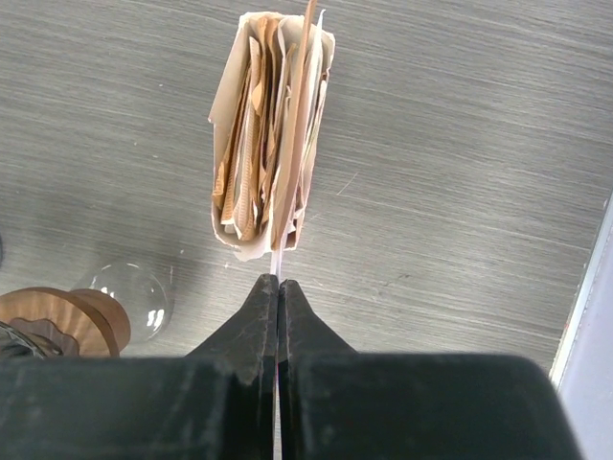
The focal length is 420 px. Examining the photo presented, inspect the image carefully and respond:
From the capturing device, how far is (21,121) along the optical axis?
1.216 ft

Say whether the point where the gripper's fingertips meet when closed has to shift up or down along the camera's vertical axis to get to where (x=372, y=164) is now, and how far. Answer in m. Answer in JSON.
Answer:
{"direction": "up", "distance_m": 0.080}

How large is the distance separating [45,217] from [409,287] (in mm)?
353

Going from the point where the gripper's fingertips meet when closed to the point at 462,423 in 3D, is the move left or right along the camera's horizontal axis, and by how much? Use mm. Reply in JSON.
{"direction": "right", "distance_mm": 22}

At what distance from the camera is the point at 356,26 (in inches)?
14.65

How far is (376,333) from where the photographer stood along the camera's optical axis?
40.3 centimetres

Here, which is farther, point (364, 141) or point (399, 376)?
point (364, 141)

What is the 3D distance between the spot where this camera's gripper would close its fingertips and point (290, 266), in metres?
0.245

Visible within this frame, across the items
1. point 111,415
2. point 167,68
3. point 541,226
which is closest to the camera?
point 111,415

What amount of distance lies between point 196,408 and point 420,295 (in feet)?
1.276

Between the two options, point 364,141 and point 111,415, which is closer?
point 111,415

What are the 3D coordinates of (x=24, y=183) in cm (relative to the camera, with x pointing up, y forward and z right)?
(4.4, 37.7, -26.7)

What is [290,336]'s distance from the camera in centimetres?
8.9

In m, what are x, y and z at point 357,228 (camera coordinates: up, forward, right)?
(0.001, 0.391, 0.047)

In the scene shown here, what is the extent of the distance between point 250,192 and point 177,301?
0.197 metres

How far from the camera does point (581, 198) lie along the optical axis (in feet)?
1.297

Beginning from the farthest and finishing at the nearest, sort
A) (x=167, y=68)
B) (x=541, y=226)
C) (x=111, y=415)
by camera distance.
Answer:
(x=541, y=226)
(x=167, y=68)
(x=111, y=415)

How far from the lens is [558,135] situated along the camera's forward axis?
388 mm

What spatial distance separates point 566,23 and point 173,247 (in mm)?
409

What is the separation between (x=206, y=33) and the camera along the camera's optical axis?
368 millimetres

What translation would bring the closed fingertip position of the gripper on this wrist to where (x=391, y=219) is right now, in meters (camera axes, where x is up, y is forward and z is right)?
(0.029, 0.243, 0.089)

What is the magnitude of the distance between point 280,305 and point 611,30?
433mm

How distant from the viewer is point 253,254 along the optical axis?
0.857 feet

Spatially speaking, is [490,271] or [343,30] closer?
[343,30]

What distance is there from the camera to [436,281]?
0.399 meters

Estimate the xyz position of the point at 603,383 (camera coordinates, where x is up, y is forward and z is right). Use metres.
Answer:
(-0.136, 0.374, 0.263)

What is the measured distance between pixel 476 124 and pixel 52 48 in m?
0.393
